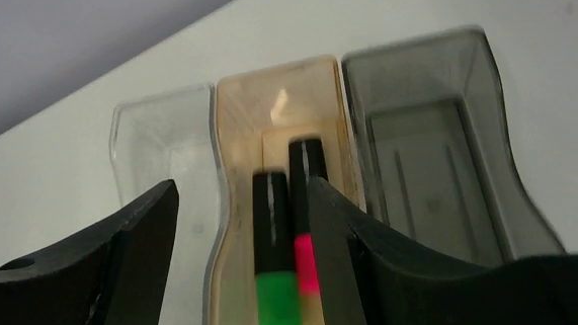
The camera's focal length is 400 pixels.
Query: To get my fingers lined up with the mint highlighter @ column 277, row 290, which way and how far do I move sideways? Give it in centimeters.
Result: 1.8 to the right
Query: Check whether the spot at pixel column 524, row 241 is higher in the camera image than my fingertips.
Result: no
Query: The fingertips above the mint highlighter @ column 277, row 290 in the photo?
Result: yes
